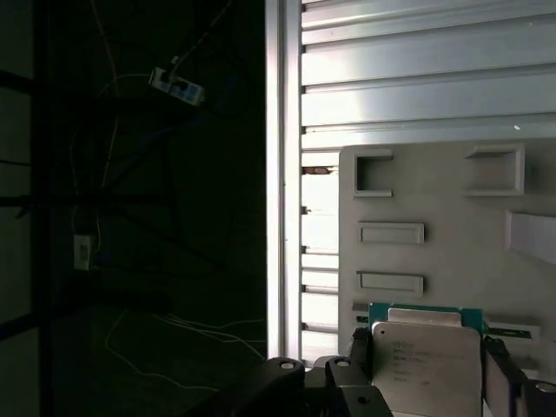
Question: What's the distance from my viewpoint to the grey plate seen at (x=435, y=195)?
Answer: Maybe 11.6 inches.

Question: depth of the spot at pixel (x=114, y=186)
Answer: Its depth is about 51.9 inches.

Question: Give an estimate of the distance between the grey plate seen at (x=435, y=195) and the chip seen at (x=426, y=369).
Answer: roughly 7.7 inches

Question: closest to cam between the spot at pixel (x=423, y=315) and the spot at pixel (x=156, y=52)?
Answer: That would be the spot at pixel (x=423, y=315).

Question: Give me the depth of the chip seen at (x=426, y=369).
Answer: That's 5.3 inches.

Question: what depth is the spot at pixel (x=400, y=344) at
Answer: Roughly 5.6 inches from the viewpoint.

